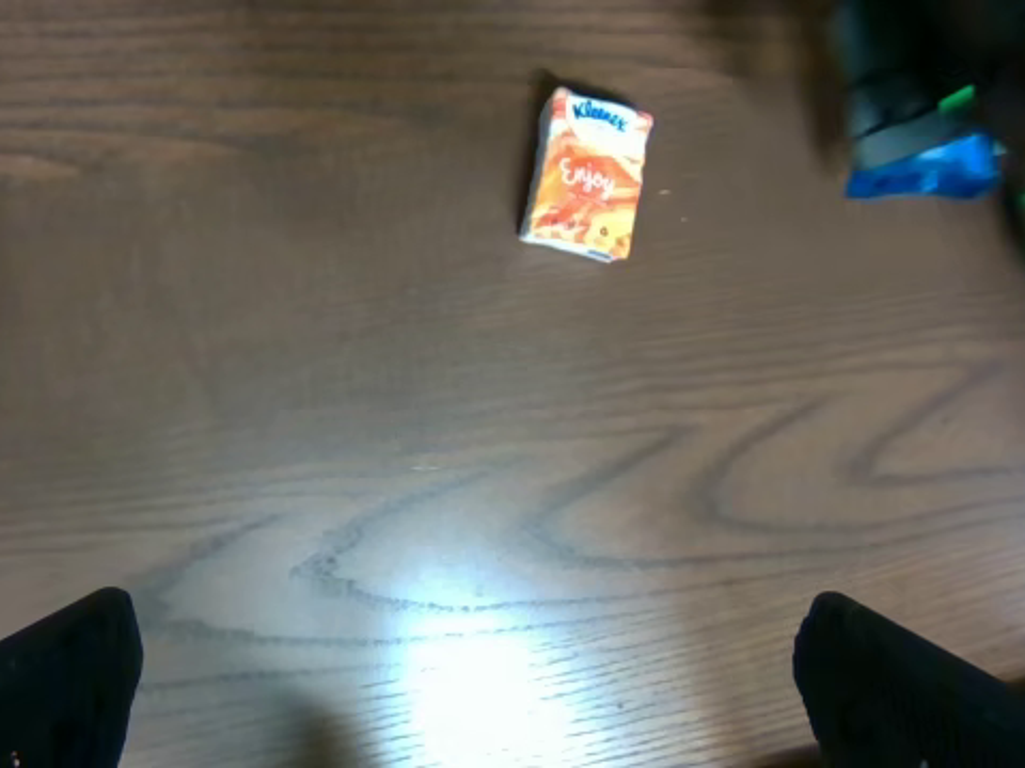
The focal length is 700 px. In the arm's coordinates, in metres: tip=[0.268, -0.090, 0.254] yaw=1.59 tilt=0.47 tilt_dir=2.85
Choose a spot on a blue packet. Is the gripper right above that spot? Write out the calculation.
Blue packet: at (951, 171)
Spot straight below the gripper: (383, 443)
Offset right in the image ≈ 0.243 m
Offset up in the image ≈ 0.127 m
Image right, in the arm's axes = (cos(yaw), sin(yaw)) = (cos(1.59), sin(1.59)) = (-0.019, 1.000)
Image up, in the arm's axes = (-sin(yaw), cos(yaw)) = (-1.000, -0.019)
Move = offset right * image right + offset up * image up = 0.243 * (-0.019, 1.000) + 0.127 * (-1.000, -0.019) = (-0.132, 0.241) m
New position = tip + move = (0.268, -0.090) + (-0.132, 0.241) = (0.136, 0.151) m
Length of the move = sqrt((-0.132)^2 + 0.241^2) = 0.275 m
Lined up (within 0.02 m)? 0.275 >= 0.02, so no
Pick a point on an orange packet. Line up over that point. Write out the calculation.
Orange packet: at (594, 131)
Spot straight below the gripper: (383, 443)
Offset right in the image ≈ 0.099 m
Offset up in the image ≈ 0.155 m
Image right, in the arm's axes = (cos(yaw), sin(yaw)) = (cos(1.59), sin(1.59)) = (-0.019, 1.000)
Image up, in the arm's axes = (-sin(yaw), cos(yaw)) = (-1.000, -0.019)
Move = offset right * image right + offset up * image up = 0.099 * (-0.019, 1.000) + 0.155 * (-1.000, -0.019) = (-0.157, 0.096) m
New position = tip + move = (0.268, -0.090) + (-0.157, 0.096) = (0.111, 0.006) m
Length of the move = sqrt((-0.157)^2 + 0.096^2) = 0.184 m
Lined up to begin with (within 0.02 m)? 0.184 >= 0.02, so no
